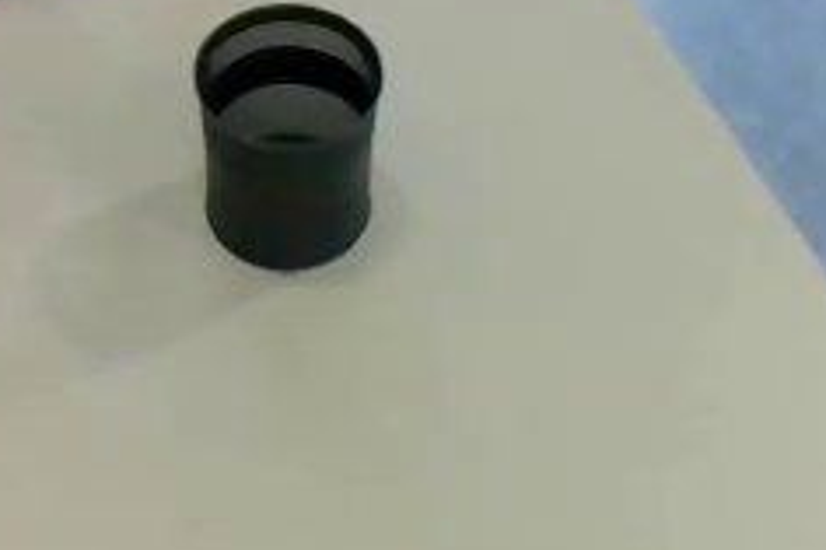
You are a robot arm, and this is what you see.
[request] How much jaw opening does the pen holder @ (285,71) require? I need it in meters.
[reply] 0.072 m.
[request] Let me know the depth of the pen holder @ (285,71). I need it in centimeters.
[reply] 57.2 cm.
